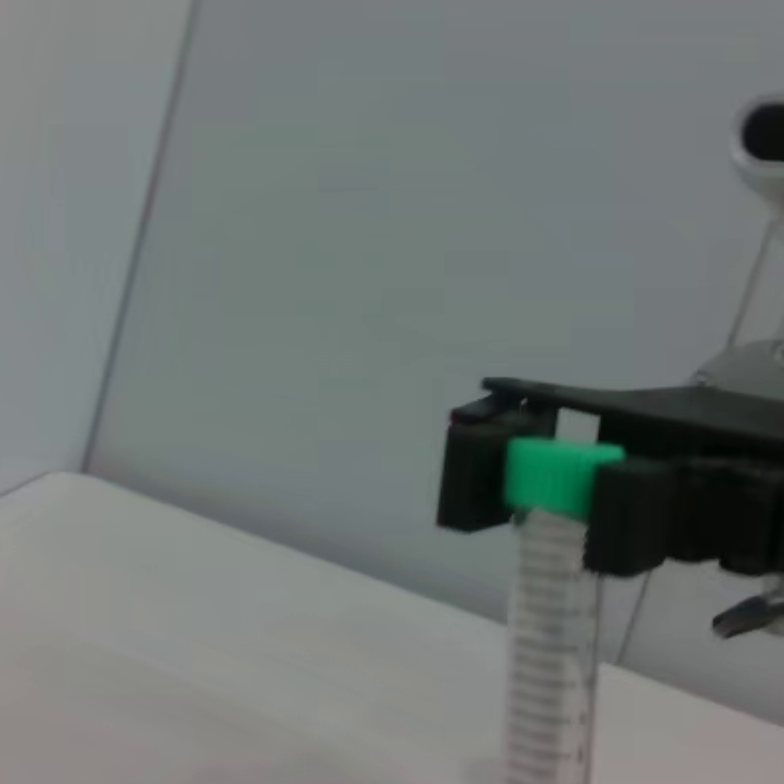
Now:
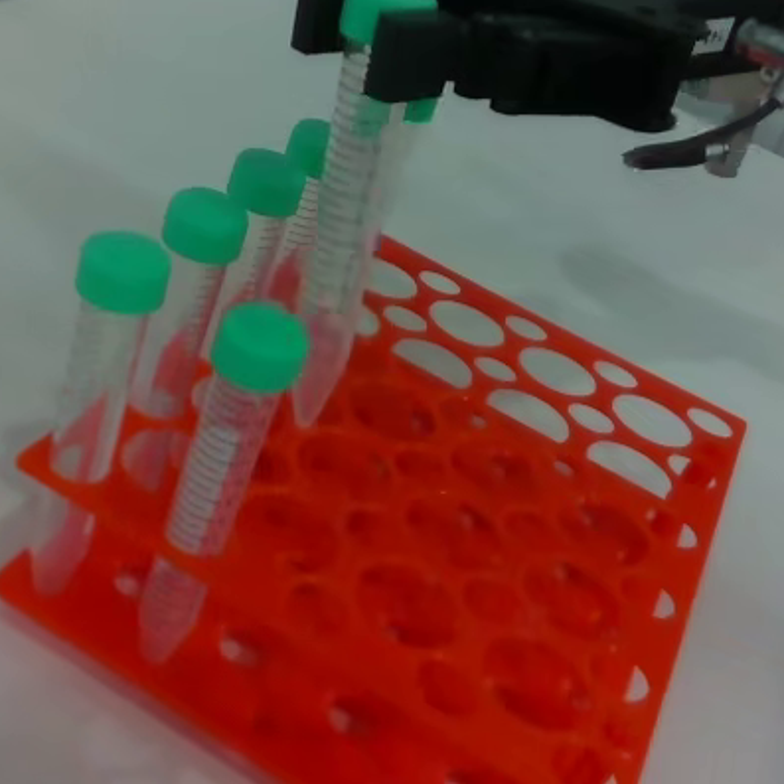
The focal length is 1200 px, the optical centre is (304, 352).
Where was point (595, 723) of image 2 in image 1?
out of view
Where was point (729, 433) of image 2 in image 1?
out of view
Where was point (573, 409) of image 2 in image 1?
out of view
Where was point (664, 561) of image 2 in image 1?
out of view
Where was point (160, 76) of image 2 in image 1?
out of view
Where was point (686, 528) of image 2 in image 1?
out of view
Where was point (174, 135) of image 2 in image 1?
out of view
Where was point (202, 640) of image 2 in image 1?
out of view
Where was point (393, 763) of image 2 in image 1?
out of view
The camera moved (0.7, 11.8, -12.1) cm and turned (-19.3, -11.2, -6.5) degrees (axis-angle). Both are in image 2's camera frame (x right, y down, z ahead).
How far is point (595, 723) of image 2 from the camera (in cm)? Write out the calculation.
In image 1: out of view, so can't triangulate
Estimated depth ≈ 29.6 cm
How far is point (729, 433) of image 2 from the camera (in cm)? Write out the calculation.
In image 1: out of view, so can't triangulate
Estimated depth ≈ 42.7 cm
